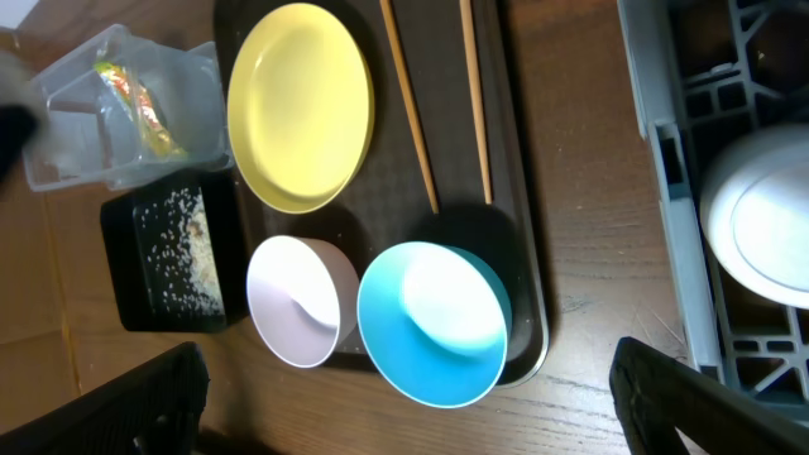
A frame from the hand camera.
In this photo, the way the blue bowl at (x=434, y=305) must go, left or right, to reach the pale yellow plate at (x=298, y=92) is left.
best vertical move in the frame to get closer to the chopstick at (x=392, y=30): up
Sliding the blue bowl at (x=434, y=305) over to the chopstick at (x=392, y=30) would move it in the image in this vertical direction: up.
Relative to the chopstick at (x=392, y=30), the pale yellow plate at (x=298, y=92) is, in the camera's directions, 89mm to the left, 28mm down and 63mm forward.
